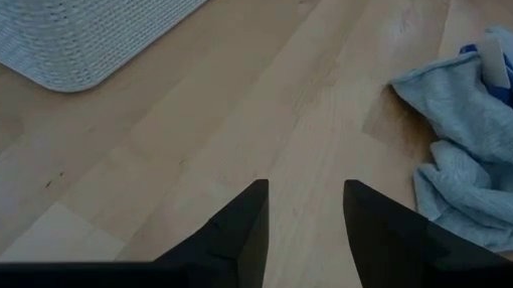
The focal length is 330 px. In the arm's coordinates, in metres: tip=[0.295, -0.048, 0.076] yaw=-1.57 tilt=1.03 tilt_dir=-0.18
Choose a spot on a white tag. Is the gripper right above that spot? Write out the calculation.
White tag: at (494, 60)
Going straight down, the gripper lands at: (254, 264)
Error right in the image ~ 0.149 m
Error up in the image ~ 0.131 m
Image right, in the arm's axes = (cos(yaw), sin(yaw)) = (cos(-1.57), sin(-1.57)) = (0.001, -1.000)
Image up, in the arm's axes = (-sin(yaw), cos(yaw)) = (1.000, 0.001)
Move = error right * image right + error up * image up = 0.149 * (0.001, -1.000) + 0.131 * (1.000, 0.001) = (0.131, -0.149) m
Target = tip + move = (0.295, -0.048) + (0.131, -0.149) = (0.426, -0.197) m
Distance to move = sqrt(0.131**2 + (-0.149)**2) = 0.198 m
Lined up (within 0.02 m)? 0.198 >= 0.02, so no
